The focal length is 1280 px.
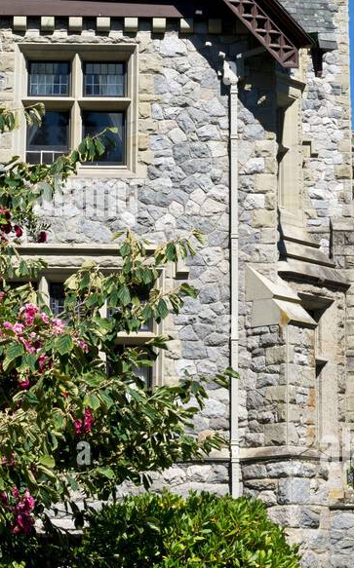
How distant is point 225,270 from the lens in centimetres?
1755

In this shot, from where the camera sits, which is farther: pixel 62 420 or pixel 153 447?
pixel 153 447

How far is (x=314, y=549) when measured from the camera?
56.0ft

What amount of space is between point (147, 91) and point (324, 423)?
582 cm

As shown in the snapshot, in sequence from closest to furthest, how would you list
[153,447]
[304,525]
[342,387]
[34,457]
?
[34,457]
[153,447]
[304,525]
[342,387]

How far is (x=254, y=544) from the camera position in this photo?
9262mm

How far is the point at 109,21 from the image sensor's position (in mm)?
17770

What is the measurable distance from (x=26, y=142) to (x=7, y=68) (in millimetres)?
1066

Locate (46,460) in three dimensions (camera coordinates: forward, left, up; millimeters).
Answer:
(6709, 684, -923)

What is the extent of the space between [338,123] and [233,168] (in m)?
9.04

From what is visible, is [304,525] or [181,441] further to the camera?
[304,525]

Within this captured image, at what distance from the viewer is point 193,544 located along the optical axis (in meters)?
8.95

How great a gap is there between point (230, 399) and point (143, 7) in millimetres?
5600

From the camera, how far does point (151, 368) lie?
17.2 metres

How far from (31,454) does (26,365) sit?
528mm

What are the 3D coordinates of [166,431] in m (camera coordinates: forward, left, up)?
(8.40, 0.07, -0.96)

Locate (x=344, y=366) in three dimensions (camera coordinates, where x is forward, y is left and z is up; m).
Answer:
(21.95, -2.82, -1.39)

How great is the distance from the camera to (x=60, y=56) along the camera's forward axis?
1794 centimetres

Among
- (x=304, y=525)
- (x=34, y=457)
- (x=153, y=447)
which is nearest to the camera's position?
(x=34, y=457)

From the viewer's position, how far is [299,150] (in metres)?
19.0

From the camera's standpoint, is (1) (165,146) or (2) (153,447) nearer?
(2) (153,447)

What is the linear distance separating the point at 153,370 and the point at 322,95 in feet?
34.4

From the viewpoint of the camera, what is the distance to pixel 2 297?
7.98 meters
